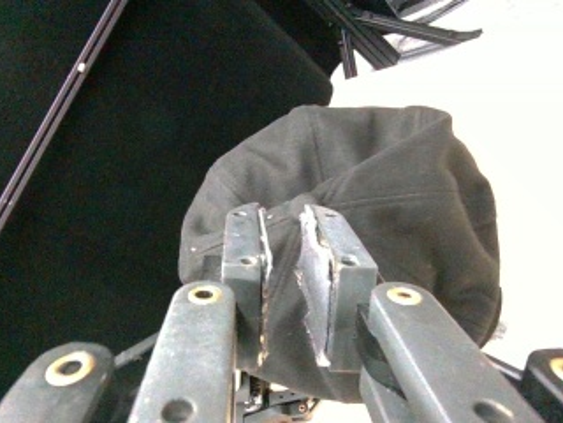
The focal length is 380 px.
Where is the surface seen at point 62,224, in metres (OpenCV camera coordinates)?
(-0.652, 0.039, 1.078)

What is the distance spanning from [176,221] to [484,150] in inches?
40.07

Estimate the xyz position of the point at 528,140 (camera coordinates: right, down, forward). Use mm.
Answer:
(248, -72, 408)

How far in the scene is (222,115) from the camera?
4.284 ft

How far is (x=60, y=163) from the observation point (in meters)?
1.050

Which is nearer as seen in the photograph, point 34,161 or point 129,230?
point 34,161

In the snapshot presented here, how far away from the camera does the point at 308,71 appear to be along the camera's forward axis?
1460 mm

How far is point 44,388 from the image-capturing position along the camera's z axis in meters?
0.050

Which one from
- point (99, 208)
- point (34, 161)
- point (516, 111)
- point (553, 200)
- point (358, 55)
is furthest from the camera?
point (358, 55)

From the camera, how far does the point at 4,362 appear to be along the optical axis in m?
1.058

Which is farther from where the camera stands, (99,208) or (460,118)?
(99,208)

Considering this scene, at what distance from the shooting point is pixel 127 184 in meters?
1.164

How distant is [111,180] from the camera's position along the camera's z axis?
113.6 centimetres

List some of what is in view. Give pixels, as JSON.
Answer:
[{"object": "cap", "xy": [394, 192]}]

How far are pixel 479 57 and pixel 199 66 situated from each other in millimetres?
943

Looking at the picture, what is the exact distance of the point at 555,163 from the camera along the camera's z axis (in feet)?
1.252

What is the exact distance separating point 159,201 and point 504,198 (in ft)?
3.402

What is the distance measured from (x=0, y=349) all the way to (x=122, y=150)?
27.16 inches
